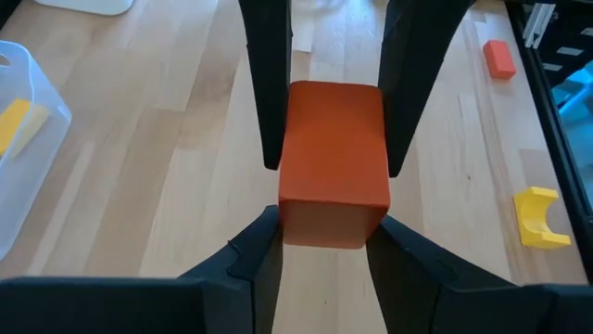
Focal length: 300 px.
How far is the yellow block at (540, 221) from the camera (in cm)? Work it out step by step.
Real span: about 6.7 cm
Edge pixels: (532, 188), (548, 249)
Span in the image = sqrt((548 - 532)^2 + (249 - 188)^2) = 63 px
Distance from the camera = focal length * real span / span in the image = 300 * 6.7 / 63 = 31.9 cm
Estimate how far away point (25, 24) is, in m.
0.372
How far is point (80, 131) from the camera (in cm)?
32.3
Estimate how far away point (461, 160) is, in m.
0.373
